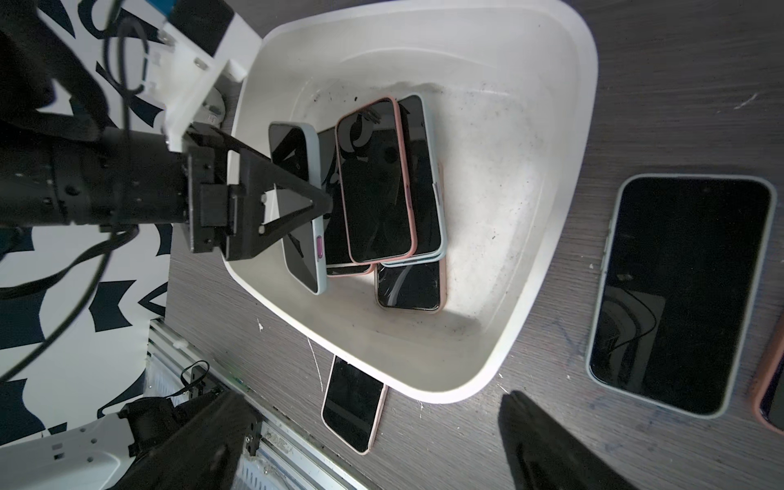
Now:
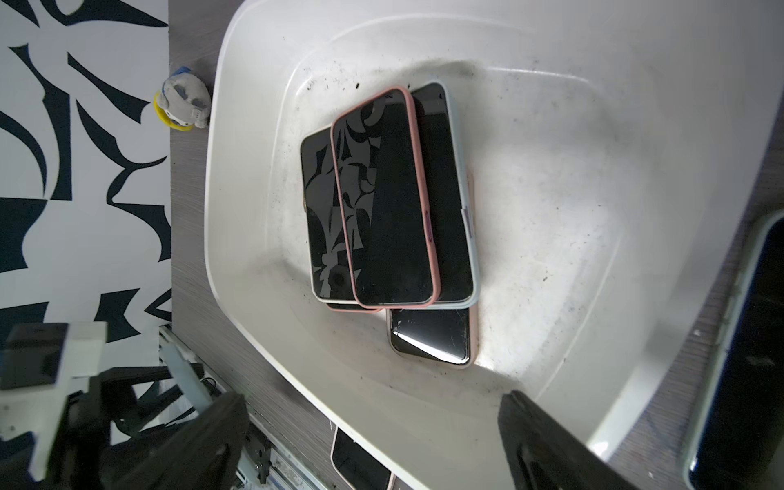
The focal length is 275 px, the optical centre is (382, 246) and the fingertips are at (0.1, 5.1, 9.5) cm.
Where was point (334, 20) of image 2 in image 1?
[341, 48]
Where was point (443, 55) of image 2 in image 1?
[420, 78]
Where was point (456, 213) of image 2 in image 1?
[429, 186]
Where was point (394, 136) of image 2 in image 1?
[383, 134]
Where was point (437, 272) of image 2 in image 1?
[415, 232]
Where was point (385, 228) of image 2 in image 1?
[375, 201]
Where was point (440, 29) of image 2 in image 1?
[419, 59]
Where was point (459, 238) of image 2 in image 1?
[431, 204]
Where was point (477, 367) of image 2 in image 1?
[445, 312]
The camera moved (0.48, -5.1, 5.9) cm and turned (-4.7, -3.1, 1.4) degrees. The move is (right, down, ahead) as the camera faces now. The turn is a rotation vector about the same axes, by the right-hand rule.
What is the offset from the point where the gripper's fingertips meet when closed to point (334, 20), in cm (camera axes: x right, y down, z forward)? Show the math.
In image 1: (341, 48)
Lens distortion: small, but non-square pixels can throw off triangulation
Depth by eye ≈ 22.3 cm
Right of the camera ≈ -3.9 cm
Down from the camera ≈ -17.1 cm
Offset = (right, down, depth) - fingertips = (-3.9, -17.1, 22.3) - (0.1, 5.1, 9.5) = (-4.0, -22.2, 12.8) cm
Would the fingertips close on that exact spot? no
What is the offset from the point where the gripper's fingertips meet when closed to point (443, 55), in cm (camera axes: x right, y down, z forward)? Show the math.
In image 1: (420, 78)
Lens distortion: small, but non-square pixels can throw off triangulation
Depth by eye ≈ 21.0 cm
Right of the camera ≈ 4.7 cm
Down from the camera ≈ -13.6 cm
Offset = (right, down, depth) - fingertips = (4.7, -13.6, 21.0) - (0.1, 5.1, 9.5) = (4.6, -18.7, 11.5) cm
Would the fingertips close on that exact spot? no
